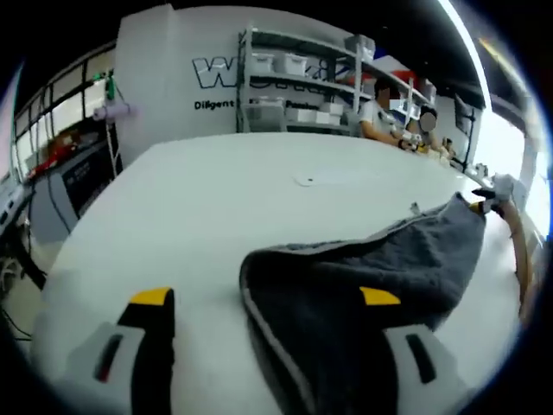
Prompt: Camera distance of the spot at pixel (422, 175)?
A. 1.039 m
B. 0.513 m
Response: B

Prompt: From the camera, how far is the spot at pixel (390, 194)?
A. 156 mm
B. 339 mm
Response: B

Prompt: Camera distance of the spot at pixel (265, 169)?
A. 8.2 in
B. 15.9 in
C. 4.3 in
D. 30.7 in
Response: B

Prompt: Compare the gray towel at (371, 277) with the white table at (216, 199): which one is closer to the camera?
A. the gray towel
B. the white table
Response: A

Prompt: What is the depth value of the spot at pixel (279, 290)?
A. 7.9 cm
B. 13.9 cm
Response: B

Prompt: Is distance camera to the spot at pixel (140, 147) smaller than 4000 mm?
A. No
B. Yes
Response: B

